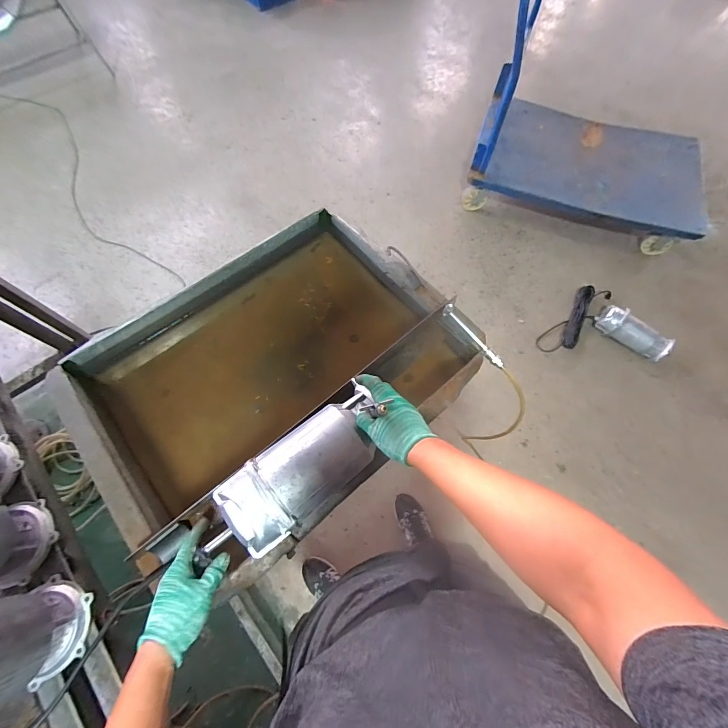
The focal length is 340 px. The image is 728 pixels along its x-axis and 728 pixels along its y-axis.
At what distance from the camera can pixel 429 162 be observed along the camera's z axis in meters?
2.101

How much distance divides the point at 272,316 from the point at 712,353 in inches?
83.61

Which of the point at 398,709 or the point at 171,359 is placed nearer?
the point at 398,709

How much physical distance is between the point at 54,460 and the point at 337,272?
1398 mm

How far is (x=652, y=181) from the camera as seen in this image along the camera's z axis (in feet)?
5.729

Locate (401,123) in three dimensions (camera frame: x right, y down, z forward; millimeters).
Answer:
(261, -1671, 2332)

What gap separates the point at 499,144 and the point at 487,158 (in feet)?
1.276

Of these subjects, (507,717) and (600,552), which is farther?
(600,552)

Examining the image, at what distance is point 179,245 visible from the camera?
183.0cm

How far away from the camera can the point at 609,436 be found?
4.888 ft

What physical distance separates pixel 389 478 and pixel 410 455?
3.257ft

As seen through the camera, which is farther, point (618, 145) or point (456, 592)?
point (618, 145)

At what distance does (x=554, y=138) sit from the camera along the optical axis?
6.337 ft

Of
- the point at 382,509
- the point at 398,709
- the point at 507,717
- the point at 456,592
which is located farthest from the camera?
the point at 382,509

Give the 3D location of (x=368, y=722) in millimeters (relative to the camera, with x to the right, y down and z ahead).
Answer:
(3, 253, 238)

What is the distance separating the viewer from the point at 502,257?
182.2 centimetres

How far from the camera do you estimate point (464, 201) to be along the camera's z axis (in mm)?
1913

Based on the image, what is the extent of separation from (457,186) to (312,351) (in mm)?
1678

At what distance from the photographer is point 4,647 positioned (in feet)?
1.284

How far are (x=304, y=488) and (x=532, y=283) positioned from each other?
1722 mm

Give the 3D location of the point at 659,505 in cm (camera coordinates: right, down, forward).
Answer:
(121.8, 58.2, 138.6)

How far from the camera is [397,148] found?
2162 mm

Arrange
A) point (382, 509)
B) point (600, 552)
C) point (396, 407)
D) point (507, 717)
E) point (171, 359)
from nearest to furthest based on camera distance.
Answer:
point (507, 717) < point (600, 552) < point (396, 407) < point (171, 359) < point (382, 509)
